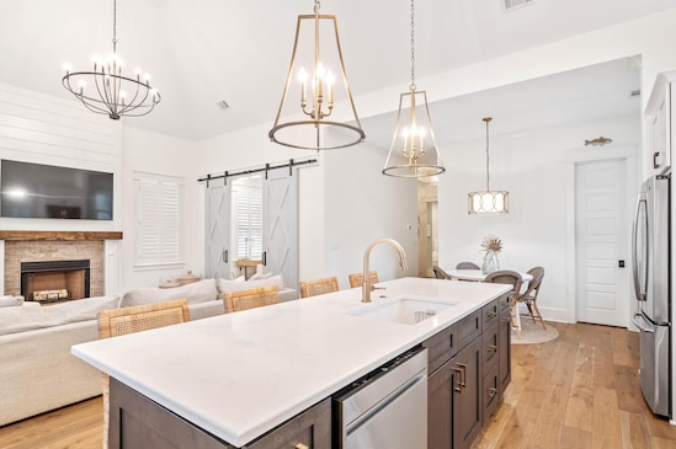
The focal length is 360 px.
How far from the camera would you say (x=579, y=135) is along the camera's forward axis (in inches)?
214

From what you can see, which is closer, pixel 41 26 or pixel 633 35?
pixel 633 35

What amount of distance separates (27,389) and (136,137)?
491cm

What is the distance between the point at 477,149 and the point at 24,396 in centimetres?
654

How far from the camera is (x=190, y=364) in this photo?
3.85ft

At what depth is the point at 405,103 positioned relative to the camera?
4.62m

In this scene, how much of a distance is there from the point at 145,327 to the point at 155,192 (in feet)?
18.1

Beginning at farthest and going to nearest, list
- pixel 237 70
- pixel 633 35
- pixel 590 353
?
1. pixel 237 70
2. pixel 590 353
3. pixel 633 35

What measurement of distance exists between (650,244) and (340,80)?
12.7ft

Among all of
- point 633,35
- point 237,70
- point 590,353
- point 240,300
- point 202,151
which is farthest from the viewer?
point 202,151

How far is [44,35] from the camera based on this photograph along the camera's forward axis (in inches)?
179

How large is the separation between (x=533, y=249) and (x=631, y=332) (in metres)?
1.61

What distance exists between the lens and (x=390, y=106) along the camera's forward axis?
4791mm

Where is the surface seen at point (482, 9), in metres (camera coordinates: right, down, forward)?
(1.36, -2.04, 3.52)

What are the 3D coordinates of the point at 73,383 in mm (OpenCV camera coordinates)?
(-2026, 1216, 2689)

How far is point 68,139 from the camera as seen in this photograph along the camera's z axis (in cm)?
539

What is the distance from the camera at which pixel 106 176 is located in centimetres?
576

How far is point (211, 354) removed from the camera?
1271 millimetres

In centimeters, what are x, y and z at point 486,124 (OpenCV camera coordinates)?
(223, -149, 552)

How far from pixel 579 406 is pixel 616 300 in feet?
10.5

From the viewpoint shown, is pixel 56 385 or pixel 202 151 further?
pixel 202 151

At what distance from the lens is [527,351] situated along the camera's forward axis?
4.12 meters

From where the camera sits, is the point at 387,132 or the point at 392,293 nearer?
the point at 392,293
